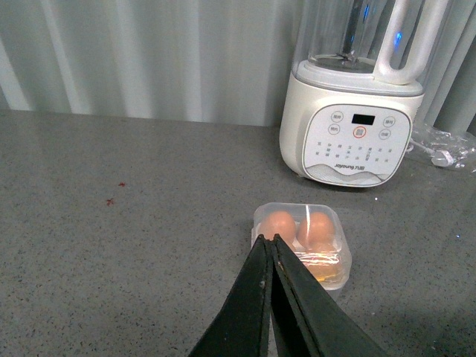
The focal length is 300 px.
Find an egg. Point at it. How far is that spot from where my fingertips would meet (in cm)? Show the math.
Where the fingertips would meet: at (263, 245), depth: about 10.2 cm
Egg: at (314, 232), depth: about 32.5 cm
Forward = object depth - fingertip depth = 32.5 - 10.2 = 22.3 cm
Right of the fingertips: about 7.6 cm
Down from the fingertips: about 3.3 cm
Distance = sqrt(forward^2 + right^2 + down^2) = sqrt(22.3^2 + 7.6^2 + 3.3^2) = 23.8 cm
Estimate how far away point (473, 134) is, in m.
0.634
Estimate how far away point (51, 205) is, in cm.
42.4
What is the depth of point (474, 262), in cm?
36.8
